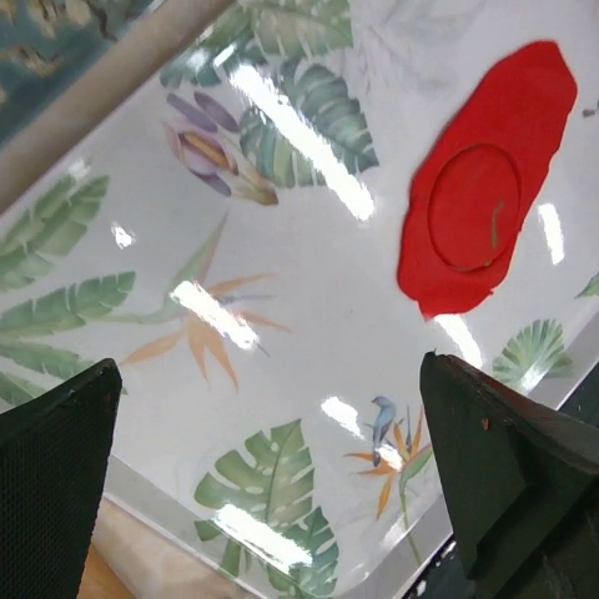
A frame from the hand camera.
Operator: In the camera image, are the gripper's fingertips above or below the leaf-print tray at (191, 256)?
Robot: Below
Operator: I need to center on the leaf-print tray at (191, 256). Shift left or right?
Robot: Left
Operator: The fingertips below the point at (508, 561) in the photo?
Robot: No
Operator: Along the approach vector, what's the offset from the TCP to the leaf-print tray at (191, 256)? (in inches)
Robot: 3.3 in
